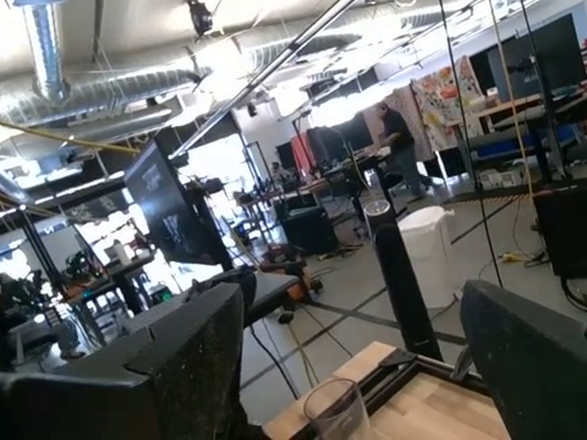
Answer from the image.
The real-world distance between point (x=481, y=263) and point (x=269, y=359) is approximately 169 cm.
Depth-wise, point (x=218, y=119) exceeds point (x=526, y=397) by 503 cm.
Point (x=269, y=359) sits 286 cm from the camera.
Ranking point (x=154, y=348) and point (x=481, y=263) by depth, the farther comes out as point (x=481, y=263).
The photo places point (x=536, y=278) at a depth of 240 cm.
The distance between the lens and point (x=240, y=120) is 522 cm.
